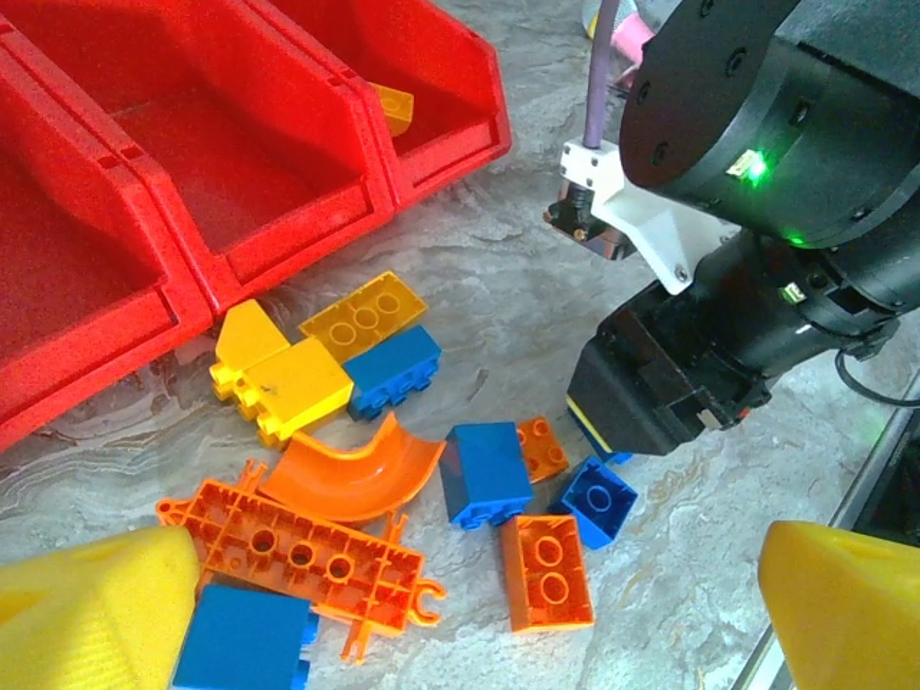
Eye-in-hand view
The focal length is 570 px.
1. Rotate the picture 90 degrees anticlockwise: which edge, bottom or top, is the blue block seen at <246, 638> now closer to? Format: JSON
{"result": "bottom"}
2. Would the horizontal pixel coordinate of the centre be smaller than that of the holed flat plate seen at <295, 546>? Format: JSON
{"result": "no"}
